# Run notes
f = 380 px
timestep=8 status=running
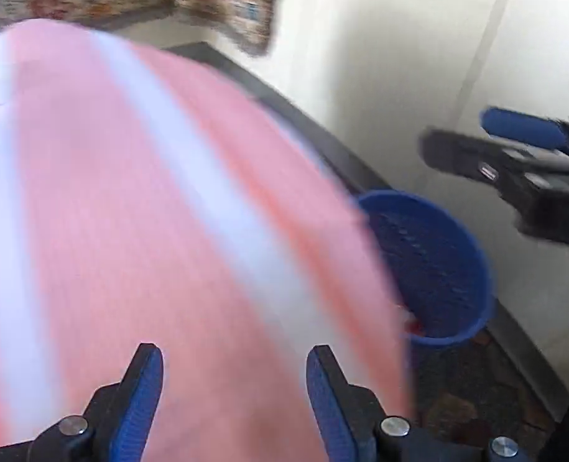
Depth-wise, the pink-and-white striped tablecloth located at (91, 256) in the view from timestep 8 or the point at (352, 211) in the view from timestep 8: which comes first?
The pink-and-white striped tablecloth located at (91, 256) in the view from timestep 8.
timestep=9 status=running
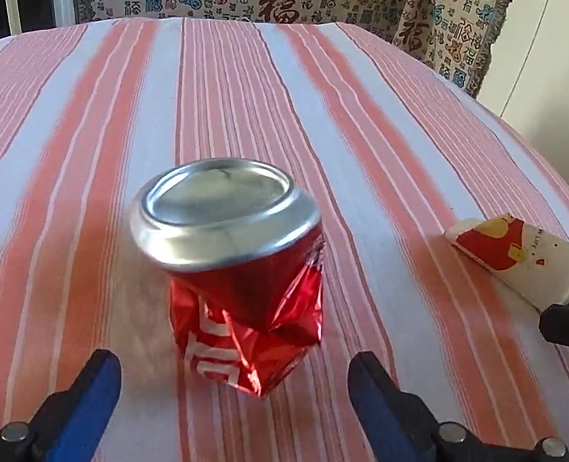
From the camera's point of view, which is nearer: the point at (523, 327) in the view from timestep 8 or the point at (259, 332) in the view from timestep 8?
The point at (259, 332) in the view from timestep 8.
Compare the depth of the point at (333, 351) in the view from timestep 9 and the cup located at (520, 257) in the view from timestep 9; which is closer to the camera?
The point at (333, 351) in the view from timestep 9.
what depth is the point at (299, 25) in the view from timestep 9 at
About 0.422 m.
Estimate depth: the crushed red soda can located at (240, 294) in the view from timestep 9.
About 0.107 m.
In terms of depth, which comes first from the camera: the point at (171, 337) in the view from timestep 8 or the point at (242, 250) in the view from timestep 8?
The point at (171, 337) in the view from timestep 8.
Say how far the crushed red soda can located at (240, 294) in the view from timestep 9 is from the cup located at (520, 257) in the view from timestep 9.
About 0.155 m.
